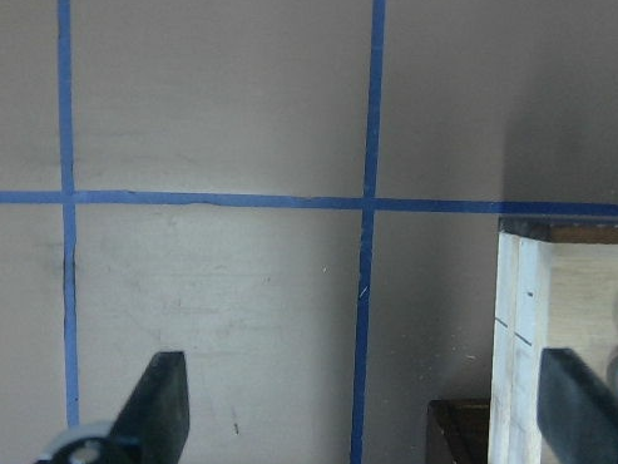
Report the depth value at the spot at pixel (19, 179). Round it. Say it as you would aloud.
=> forty-six centimetres
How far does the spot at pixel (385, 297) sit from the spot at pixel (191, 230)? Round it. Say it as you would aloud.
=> seventeen centimetres
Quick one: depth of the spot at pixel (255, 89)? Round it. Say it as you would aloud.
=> forty-five centimetres
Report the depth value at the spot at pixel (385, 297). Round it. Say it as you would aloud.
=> forty-eight centimetres
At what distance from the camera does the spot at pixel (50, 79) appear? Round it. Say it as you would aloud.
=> forty-five centimetres
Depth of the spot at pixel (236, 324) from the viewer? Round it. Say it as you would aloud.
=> forty-nine centimetres
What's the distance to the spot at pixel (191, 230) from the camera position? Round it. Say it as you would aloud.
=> forty-seven centimetres
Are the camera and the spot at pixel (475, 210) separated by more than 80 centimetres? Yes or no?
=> no
